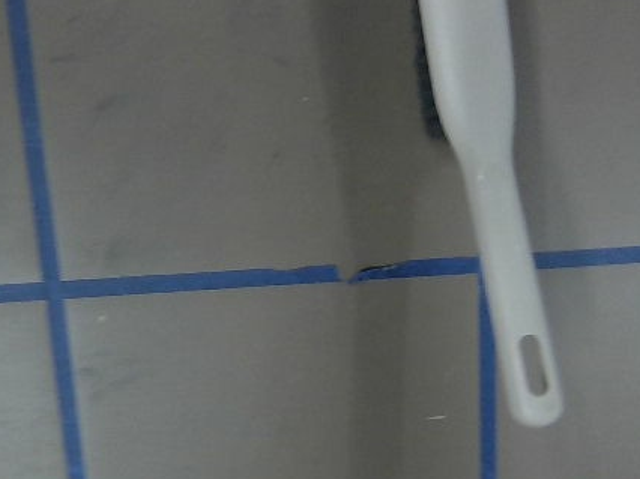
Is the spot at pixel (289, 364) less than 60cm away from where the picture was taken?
yes
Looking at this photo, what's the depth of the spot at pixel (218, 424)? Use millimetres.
395mm
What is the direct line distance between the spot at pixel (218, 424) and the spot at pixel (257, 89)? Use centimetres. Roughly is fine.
19cm
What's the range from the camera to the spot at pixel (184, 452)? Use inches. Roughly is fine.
16in
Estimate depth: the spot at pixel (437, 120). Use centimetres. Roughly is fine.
38cm
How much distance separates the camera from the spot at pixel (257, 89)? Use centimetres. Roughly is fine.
37cm
